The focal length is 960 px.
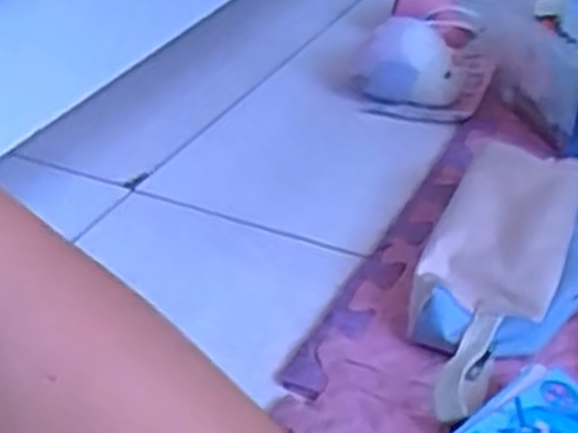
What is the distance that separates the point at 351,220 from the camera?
2.657 feet

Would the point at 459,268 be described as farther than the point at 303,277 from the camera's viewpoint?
No

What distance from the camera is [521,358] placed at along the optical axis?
0.635 m

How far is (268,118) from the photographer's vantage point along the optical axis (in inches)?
40.21

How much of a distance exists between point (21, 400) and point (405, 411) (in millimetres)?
393

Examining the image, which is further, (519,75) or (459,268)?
(519,75)

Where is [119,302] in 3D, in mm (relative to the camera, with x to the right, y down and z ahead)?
(-51, 26, 289)

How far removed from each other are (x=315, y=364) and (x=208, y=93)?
47.8 cm

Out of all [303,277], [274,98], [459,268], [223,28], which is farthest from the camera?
[223,28]

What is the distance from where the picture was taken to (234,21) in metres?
1.204

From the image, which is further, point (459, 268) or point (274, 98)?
point (274, 98)

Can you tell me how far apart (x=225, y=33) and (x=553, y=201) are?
23.17 inches

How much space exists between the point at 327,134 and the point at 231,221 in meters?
0.183

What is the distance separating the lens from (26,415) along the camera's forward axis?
0.859 ft

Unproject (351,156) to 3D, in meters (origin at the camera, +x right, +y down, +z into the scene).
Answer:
(0.061, -0.058, 0.925)

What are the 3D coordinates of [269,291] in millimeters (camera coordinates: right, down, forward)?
(-15, 59, 751)

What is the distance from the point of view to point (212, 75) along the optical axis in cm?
108.7

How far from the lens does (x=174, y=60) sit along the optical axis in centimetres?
110.6

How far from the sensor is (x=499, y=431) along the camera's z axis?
555mm

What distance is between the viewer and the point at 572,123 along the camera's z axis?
83.6 centimetres

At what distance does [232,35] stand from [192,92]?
14.7 cm

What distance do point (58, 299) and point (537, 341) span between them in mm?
437

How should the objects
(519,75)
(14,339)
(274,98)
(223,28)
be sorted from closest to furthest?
(14,339), (519,75), (274,98), (223,28)
